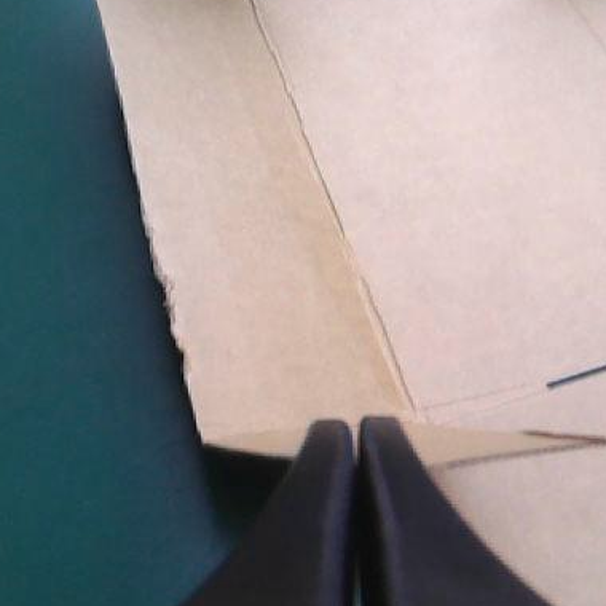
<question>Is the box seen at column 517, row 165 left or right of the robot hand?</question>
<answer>right</answer>
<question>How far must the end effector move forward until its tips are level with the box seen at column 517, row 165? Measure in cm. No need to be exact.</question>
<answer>27</answer>
